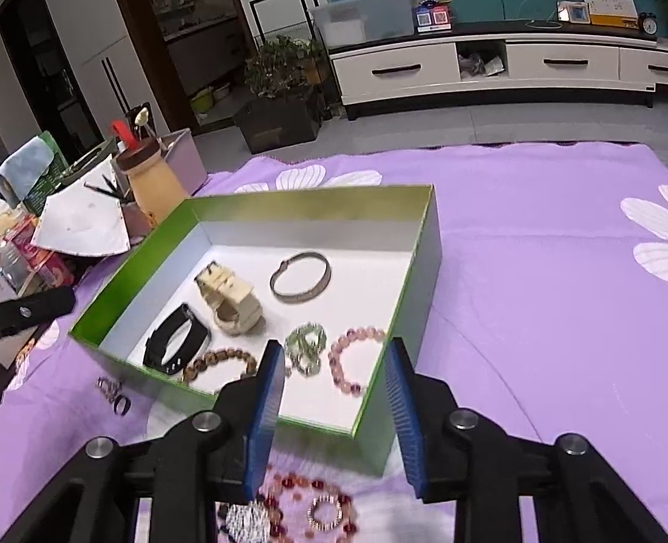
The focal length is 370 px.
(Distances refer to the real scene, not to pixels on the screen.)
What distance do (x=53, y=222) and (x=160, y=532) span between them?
580mm

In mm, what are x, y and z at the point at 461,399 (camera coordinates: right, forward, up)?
(83, 225, -85)

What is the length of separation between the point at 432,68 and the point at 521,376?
1.678 meters

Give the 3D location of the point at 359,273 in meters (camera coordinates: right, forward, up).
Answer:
(0.023, 0.337, -0.001)

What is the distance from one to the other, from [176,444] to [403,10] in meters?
1.819

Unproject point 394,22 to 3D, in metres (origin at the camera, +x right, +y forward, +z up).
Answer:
(0.280, 1.441, 1.154)

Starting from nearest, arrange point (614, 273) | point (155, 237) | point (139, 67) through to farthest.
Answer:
point (614, 273)
point (155, 237)
point (139, 67)

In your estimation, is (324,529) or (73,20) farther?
(73,20)

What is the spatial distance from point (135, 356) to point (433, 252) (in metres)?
0.299

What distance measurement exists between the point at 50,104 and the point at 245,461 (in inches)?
169.40

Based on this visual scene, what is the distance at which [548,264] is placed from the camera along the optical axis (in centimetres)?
28.3

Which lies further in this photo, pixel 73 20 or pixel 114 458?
pixel 73 20

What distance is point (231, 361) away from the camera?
299mm

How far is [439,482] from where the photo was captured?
64 mm

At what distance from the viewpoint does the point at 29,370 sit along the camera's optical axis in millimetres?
356

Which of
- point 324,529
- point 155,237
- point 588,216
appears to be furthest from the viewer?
point 155,237

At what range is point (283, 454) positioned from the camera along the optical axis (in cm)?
22.9

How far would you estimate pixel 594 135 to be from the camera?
121.8 cm

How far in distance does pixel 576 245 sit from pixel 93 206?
2.089 feet

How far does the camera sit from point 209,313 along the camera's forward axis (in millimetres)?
351

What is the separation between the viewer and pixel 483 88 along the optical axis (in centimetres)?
152.0

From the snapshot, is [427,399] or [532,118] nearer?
[427,399]

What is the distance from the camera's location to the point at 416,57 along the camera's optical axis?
149.3 centimetres
